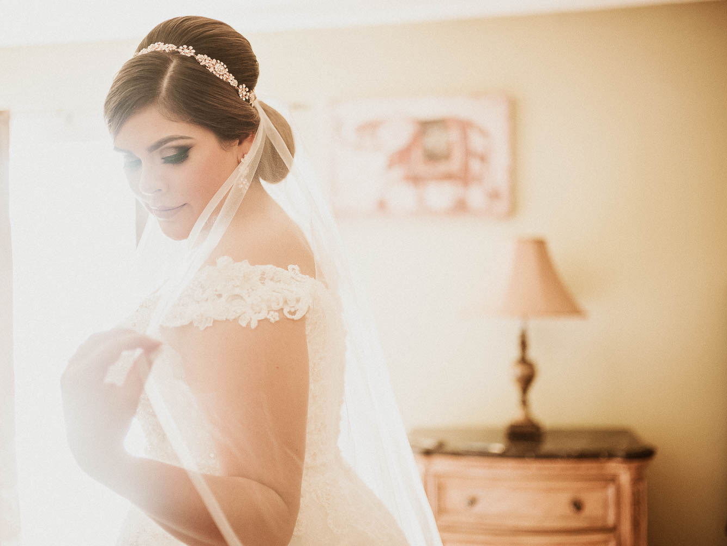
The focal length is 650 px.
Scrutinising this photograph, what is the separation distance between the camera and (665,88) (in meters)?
2.94

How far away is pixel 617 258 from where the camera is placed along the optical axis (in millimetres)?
2969

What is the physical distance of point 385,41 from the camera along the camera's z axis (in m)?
3.13

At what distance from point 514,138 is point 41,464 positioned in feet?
8.33

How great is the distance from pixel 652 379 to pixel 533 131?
1.26 m

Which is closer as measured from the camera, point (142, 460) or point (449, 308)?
point (142, 460)

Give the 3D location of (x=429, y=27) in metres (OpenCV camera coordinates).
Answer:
(0.31, -1.17, 3.10)

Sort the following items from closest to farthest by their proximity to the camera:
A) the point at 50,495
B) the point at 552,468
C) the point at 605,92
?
the point at 50,495 → the point at 552,468 → the point at 605,92

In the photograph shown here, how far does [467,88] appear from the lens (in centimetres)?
308

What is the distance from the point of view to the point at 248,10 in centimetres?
309

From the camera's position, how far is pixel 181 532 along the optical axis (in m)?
0.75

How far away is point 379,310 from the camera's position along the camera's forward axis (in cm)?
315

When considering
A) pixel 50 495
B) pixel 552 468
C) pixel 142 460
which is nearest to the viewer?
pixel 142 460

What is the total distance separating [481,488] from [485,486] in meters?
0.01

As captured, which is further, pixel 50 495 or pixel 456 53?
pixel 456 53

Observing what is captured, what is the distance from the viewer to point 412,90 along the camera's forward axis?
123 inches

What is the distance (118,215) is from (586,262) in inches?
88.8

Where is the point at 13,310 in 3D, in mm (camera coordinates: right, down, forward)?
(-1710, 185, 3219)

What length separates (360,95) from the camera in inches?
124

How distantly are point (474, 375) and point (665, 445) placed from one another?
2.98 feet

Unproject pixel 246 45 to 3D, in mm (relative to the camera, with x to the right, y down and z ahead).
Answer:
(-183, -355, 1024)

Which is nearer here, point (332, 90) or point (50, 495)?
point (50, 495)

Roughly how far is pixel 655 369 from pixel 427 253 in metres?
1.16
